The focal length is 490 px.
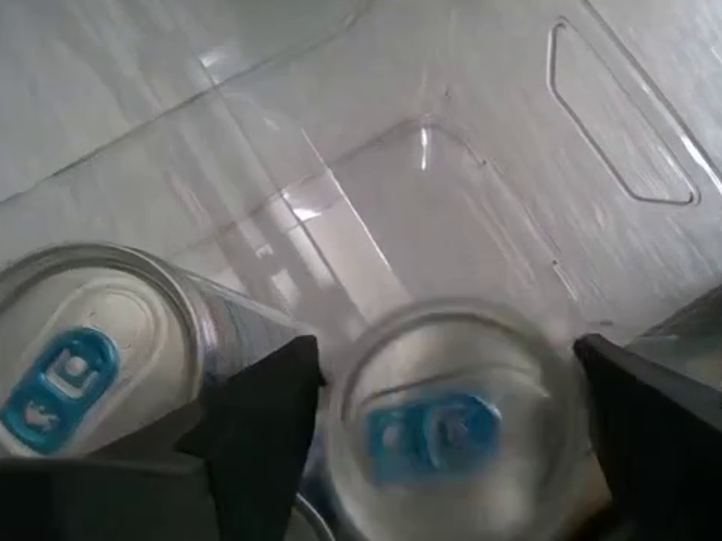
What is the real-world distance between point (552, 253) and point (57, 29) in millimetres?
292

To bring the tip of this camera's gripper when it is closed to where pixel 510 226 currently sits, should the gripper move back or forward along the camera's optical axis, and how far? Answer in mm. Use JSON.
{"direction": "forward", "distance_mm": 140}

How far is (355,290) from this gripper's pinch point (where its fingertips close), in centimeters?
13.9

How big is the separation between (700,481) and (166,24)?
30.9cm

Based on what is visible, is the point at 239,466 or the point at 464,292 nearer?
the point at 239,466

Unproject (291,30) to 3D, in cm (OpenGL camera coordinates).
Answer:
(-3.8, 13.2, -27.2)

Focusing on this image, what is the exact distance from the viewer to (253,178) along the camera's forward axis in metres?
0.26

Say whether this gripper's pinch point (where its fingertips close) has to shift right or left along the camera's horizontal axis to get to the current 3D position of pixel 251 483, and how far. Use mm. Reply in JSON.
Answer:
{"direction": "left", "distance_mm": 36}

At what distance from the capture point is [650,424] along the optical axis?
73 mm

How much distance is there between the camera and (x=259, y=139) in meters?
0.26

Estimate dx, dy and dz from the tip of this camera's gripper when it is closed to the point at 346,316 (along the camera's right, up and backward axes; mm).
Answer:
(-27, -4, -135)

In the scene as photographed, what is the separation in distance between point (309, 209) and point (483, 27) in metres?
0.14

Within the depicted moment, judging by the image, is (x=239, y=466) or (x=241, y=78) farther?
(x=241, y=78)

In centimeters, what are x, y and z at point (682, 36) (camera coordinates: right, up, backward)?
(18.4, 13.4, -26.2)

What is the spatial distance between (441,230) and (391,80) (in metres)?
0.09

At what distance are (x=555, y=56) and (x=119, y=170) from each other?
0.796 ft

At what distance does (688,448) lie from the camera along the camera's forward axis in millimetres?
65

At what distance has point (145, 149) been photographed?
263mm

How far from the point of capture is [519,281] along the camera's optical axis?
242 mm

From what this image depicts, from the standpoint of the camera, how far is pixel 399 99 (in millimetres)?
262

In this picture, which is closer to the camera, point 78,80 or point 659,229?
point 659,229

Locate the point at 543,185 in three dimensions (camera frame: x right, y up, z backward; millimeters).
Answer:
(97, 45, -251)

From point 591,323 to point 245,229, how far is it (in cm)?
18.2

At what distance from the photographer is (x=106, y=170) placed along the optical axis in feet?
0.86

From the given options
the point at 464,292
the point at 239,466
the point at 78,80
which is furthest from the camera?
the point at 78,80

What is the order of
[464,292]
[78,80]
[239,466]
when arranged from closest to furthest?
[239,466]
[464,292]
[78,80]

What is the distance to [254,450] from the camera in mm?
73
